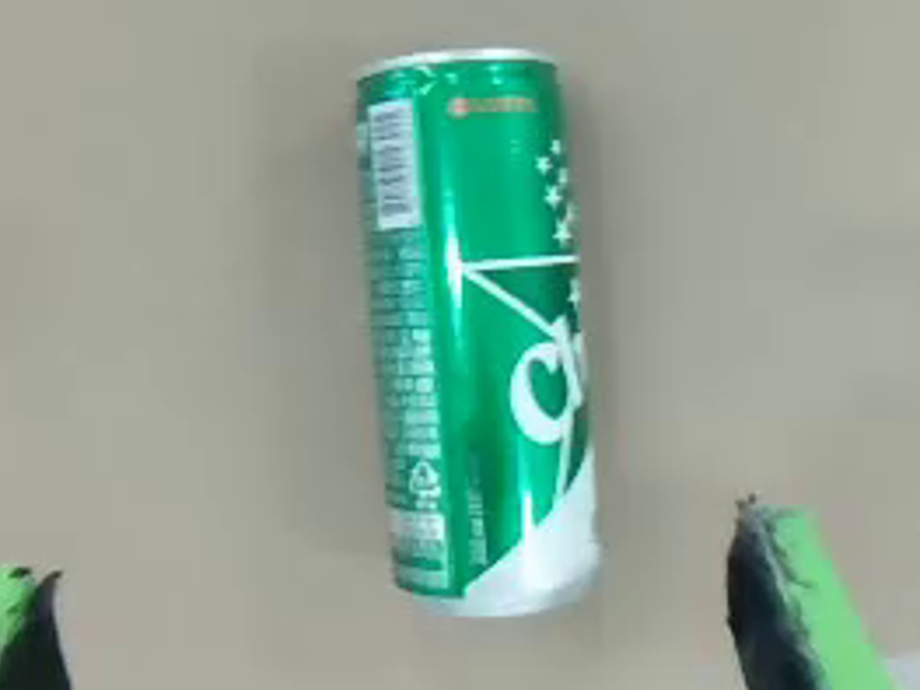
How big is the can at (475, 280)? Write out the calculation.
Physical size: about 13.3 cm
Endpoints: (459, 49), (499, 615)
Apparent size = sqrt((499 - 459)^2 + (615 - 49)^2) = 567 px
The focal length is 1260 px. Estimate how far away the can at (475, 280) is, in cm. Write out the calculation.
Distance from the camera = focal length * physical size / apparent size = 1260 * 13.3 / 567 = 29.6 cm
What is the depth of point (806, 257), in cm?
33.4
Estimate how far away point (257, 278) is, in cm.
35.0
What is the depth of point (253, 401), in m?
0.349
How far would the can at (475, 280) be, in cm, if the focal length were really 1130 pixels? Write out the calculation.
Distance from the camera = focal length * physical size / apparent size = 1130 * 13.3 / 567 = 26.5 cm
